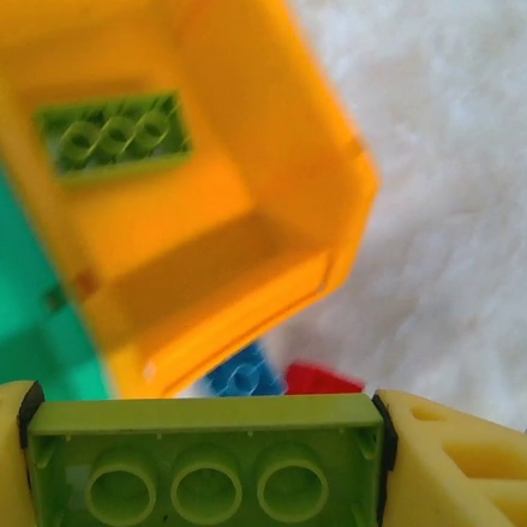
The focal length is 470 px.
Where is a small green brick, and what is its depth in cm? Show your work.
Position in the image: (287, 460)
Endpoints: (28, 460), (379, 460)
Apparent size = 379 - 28 = 351 px
Physical size ≈ 6.4 cm
Depth = focal length * physical size / apparent size = 470 * 6.4 / 351 = 8.6 cm
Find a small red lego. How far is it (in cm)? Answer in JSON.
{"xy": [305, 379], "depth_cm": 22.4}
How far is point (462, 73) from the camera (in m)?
0.32
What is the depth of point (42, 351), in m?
0.20
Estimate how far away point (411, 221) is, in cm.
28.5
